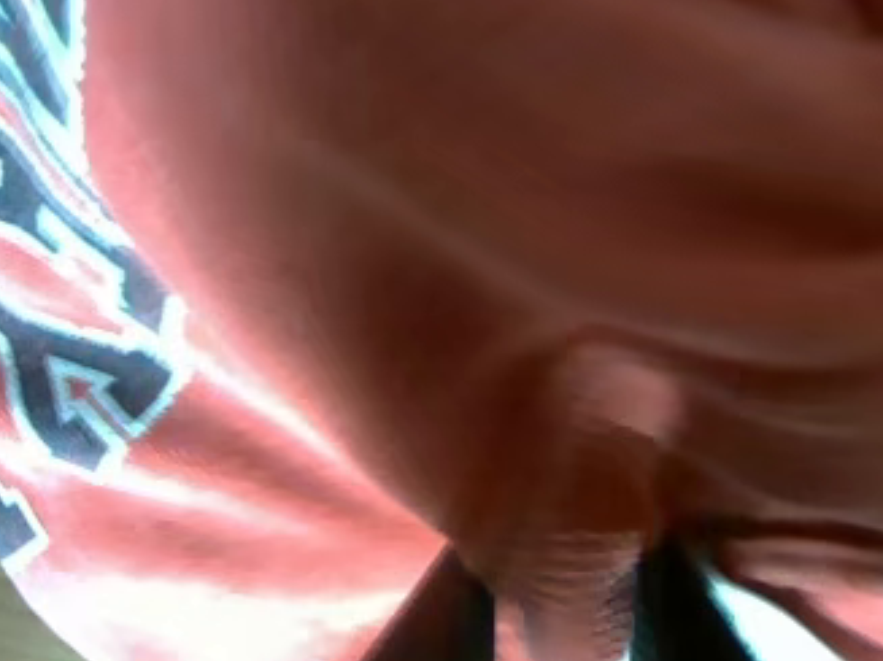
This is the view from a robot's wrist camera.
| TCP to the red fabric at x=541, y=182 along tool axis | 24 millimetres |
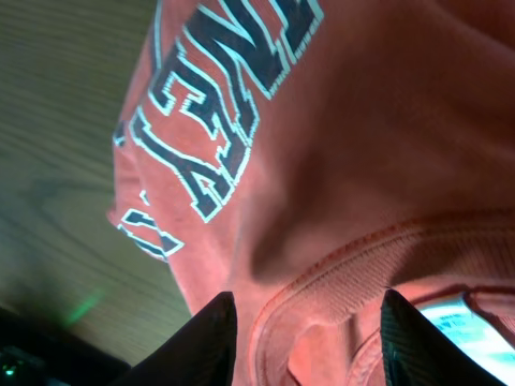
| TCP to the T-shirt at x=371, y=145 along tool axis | 15 millimetres |
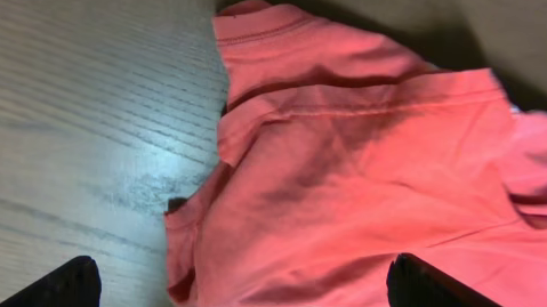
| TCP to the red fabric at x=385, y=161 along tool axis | 134 millimetres |
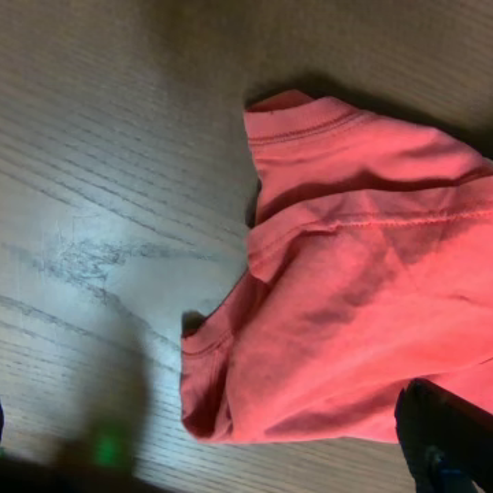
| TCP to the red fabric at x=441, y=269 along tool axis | 144 millimetres |
